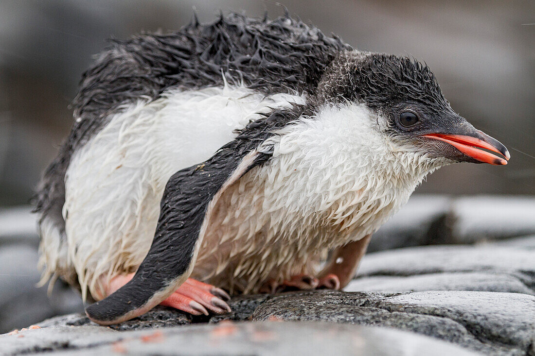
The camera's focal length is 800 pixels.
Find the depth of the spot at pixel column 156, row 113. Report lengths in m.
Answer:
0.577
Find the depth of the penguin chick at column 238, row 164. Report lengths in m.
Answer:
0.532
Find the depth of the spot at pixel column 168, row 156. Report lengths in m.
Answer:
0.567
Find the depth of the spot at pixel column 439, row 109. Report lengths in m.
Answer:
0.540
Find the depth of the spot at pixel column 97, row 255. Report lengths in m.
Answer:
0.586
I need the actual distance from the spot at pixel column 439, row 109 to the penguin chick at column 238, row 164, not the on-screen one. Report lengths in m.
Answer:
0.142
